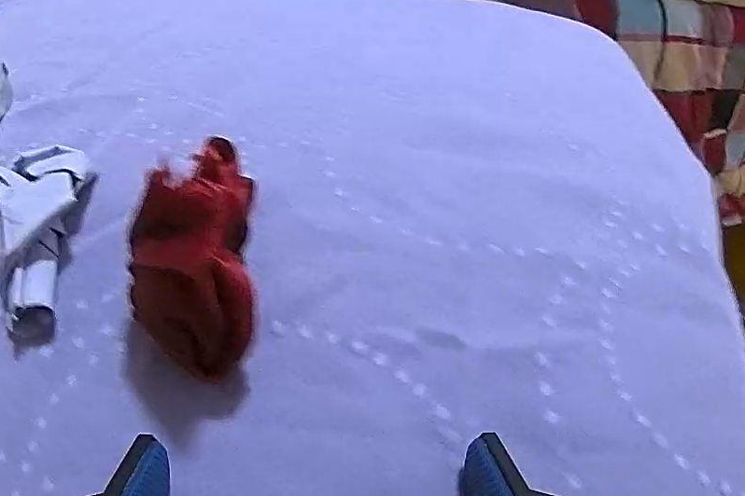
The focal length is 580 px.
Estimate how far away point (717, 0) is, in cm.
41.9
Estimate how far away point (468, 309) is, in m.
0.15
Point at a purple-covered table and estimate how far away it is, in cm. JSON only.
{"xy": [410, 148], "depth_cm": 19.0}
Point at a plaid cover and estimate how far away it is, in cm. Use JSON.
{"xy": [729, 66], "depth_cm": 48.0}
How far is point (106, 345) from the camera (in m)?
0.14
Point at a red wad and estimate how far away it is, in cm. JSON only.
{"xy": [195, 269], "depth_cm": 11.5}
